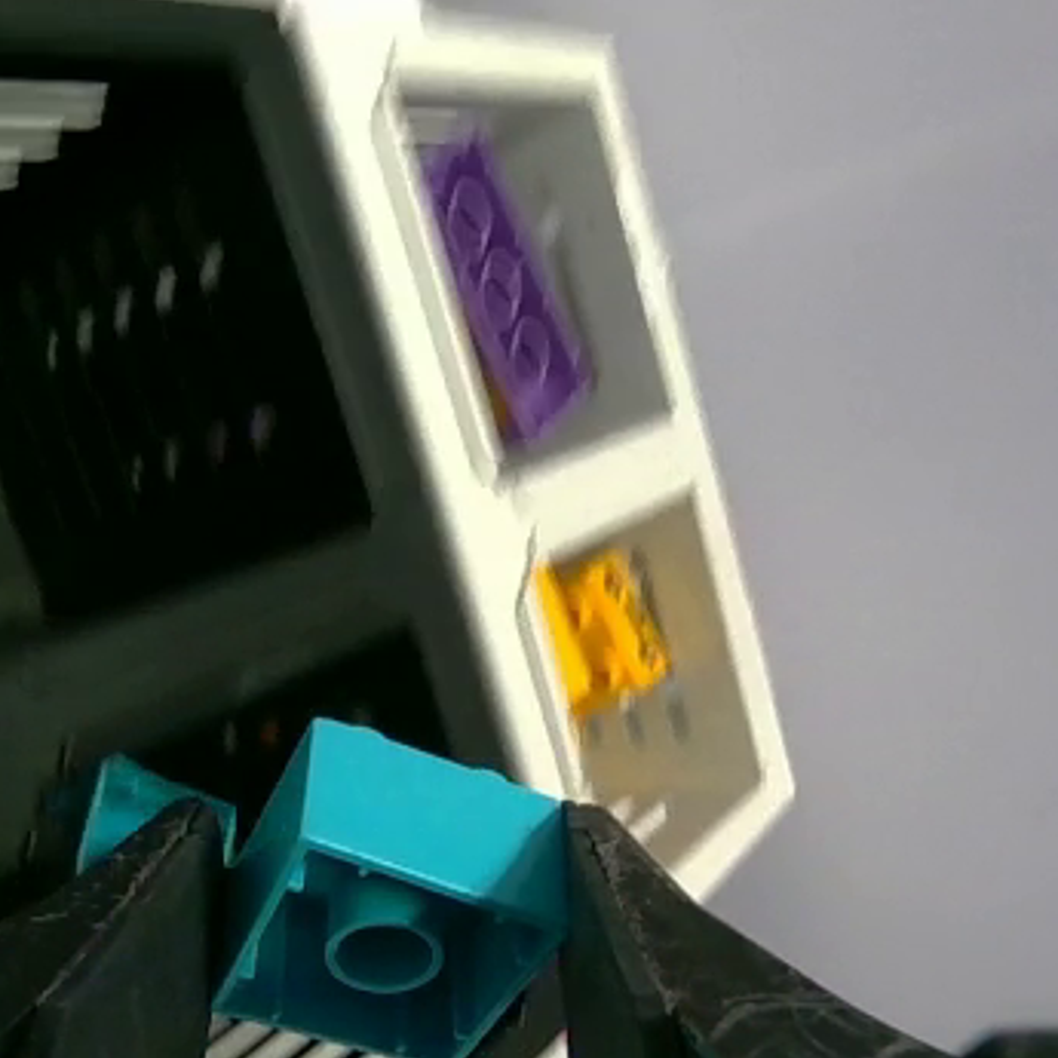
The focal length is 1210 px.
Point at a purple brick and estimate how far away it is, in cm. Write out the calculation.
Pixel: (529, 348)
Endpoints: (462, 142), (554, 425)
Size in pixels = √((554 - 462)² + (425 - 142)²) = 298 px
Physical size ≈ 6.4 cm
Depth = focal length · physical size / size in pixels = 1210 · 6.4 / 298 = 26.0 cm
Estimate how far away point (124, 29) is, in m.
0.169
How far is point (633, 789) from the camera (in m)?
0.321
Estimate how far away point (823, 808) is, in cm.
52.5
